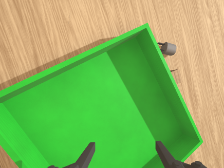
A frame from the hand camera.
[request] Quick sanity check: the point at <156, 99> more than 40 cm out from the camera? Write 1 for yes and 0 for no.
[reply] 0
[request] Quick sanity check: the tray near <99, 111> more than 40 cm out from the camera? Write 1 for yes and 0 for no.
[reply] 0
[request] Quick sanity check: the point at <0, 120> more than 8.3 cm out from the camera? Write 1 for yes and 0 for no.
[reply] 1
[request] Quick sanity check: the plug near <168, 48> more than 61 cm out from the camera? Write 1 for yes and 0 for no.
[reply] 0
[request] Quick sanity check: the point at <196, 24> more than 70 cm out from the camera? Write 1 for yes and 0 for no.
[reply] 0
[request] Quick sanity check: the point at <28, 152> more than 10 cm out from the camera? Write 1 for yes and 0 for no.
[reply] 1
